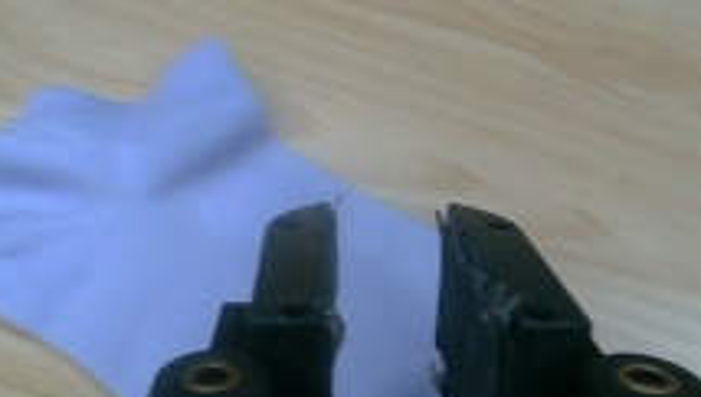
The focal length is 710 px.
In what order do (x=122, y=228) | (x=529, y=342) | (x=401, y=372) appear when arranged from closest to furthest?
(x=529, y=342) < (x=401, y=372) < (x=122, y=228)

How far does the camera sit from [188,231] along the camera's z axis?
0.194 metres

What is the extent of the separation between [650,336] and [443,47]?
105 millimetres

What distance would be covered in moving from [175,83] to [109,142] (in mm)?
27

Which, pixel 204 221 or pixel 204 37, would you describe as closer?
pixel 204 221

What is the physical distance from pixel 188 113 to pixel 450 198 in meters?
0.081

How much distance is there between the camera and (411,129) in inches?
8.29

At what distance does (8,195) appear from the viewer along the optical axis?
19.9 centimetres

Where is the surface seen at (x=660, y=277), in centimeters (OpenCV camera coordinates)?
(8.0, 2.1, 18.7)

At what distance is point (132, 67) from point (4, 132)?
0.043 metres

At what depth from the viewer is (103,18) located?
0.234 metres

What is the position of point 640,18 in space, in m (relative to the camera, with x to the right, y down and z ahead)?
(0.091, -0.057, 0.232)

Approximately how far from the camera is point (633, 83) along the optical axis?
0.719ft

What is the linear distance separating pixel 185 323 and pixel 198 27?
0.333ft

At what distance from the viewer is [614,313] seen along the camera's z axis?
181mm

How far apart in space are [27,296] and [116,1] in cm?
10.7

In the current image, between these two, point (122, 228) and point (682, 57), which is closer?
point (122, 228)

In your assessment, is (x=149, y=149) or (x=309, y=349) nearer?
(x=309, y=349)

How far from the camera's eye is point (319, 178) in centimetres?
20.2

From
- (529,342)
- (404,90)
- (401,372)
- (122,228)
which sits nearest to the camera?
(529,342)

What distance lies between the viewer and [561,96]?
0.216m

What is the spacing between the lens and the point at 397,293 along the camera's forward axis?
0.183m

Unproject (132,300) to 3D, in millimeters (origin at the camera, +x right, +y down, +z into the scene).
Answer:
(-57, 27, 183)
